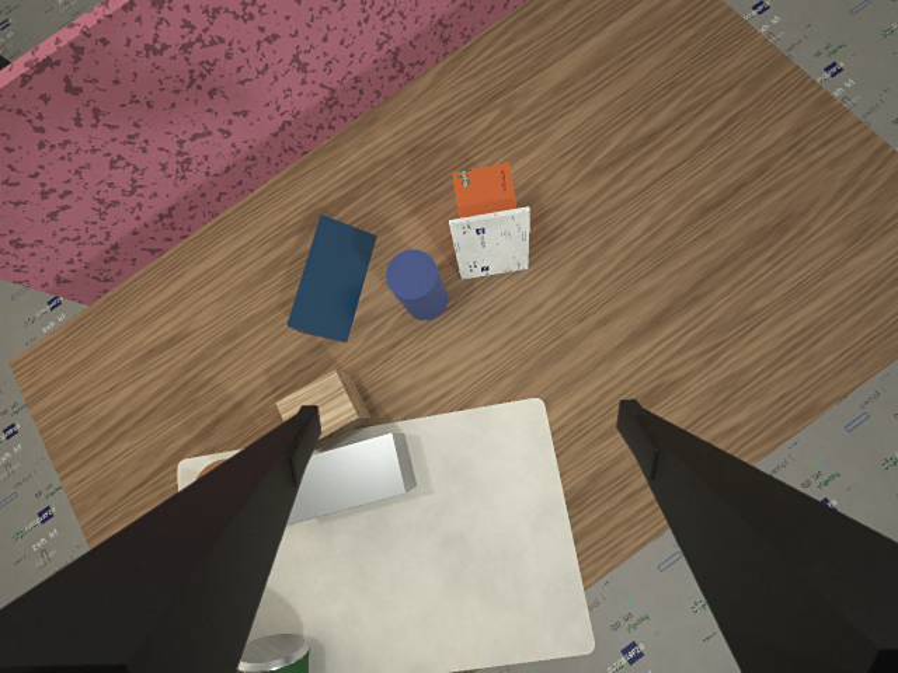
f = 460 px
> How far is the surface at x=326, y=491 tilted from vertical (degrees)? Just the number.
90
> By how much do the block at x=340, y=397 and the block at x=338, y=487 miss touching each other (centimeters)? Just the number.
0.8
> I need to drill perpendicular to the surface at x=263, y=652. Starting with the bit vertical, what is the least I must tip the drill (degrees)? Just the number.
90
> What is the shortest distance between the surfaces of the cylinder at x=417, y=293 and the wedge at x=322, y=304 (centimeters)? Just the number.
4.9
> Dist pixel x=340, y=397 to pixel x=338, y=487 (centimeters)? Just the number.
8.2
